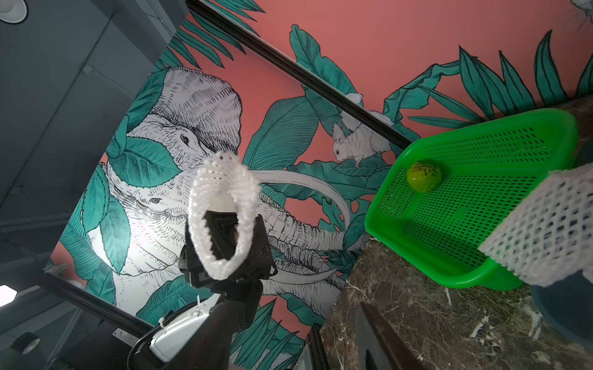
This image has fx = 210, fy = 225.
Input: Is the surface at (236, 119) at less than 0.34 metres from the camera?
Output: no
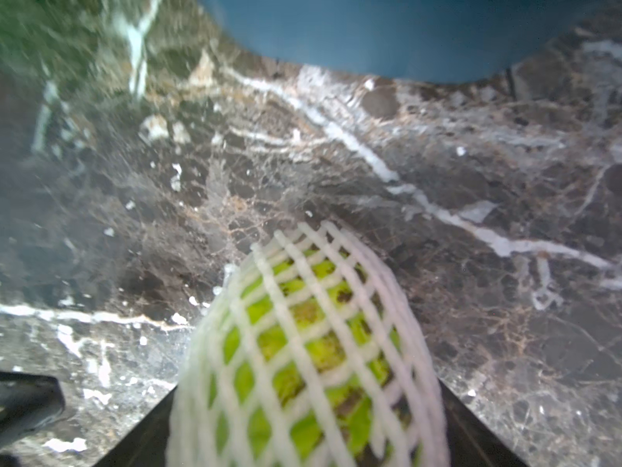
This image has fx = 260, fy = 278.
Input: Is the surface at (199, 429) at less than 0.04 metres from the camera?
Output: no
